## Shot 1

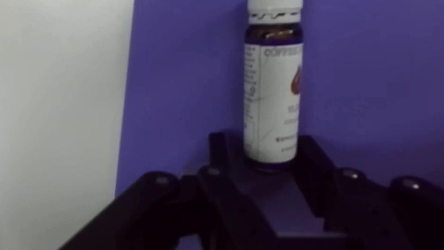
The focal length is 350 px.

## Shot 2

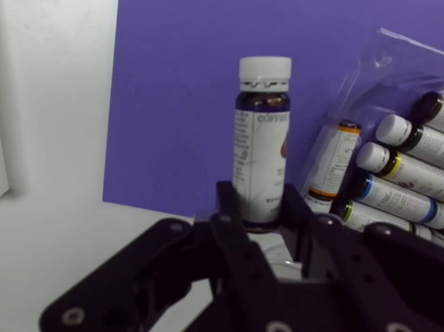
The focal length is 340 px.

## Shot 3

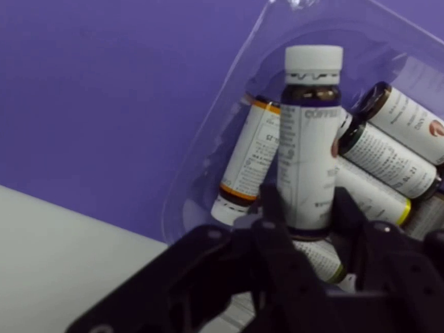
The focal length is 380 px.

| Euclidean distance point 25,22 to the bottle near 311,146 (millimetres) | 198 |
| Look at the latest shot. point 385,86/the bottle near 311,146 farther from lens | point 385,86 |
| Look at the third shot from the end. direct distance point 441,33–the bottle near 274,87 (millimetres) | 79 |
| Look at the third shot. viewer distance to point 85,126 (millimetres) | 246 |
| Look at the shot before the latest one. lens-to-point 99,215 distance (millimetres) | 315 |
